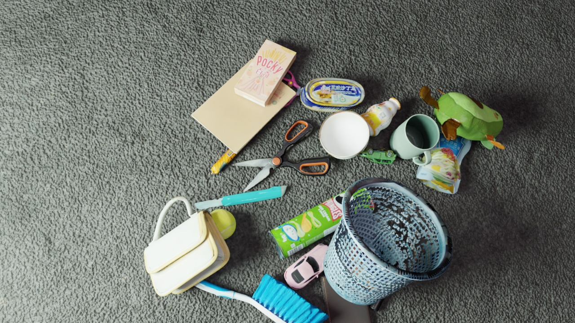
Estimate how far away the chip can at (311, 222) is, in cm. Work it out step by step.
Opposite edges: (269, 233), (344, 193)
Real size parallel to the image plane ≈ 18.7 cm
Size in pixels = √((344 - 269)² + (233 - 193)²) = 85 px
Focal length ≈ 410 px
Depth = focal length · real size / size in pixels = 410 · 18.7 / 85 = 90.2 cm
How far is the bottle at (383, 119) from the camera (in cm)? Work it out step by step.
Opposite edges: (368, 126), (399, 102)
Real size parallel to the image plane ≈ 9.3 cm
Size in pixels = √((399 - 368)² + (126 - 102)²) = 39 px
Depth = focal length · real size / size in pixels = 410 · 9.3 / 39 = 97.8 cm
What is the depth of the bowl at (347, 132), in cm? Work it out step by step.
Opposite edges: (319, 135), (370, 135)
Real size parallel to the image plane ≈ 11.8 cm
Size in pixels = 370 - 319 = 51 px
Depth = focal length · real size / size in pixels = 410 · 11.8 / 51 = 94.9 cm
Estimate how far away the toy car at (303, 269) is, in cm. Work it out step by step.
Opposite edges: (284, 278), (328, 246)
Real size parallel to the image plane ≈ 11.9 cm
Size in pixels = √((328 - 284)² + (278 - 246)²) = 54 px
Depth = focal length · real size / size in pixels = 410 · 11.9 / 54 = 90.4 cm
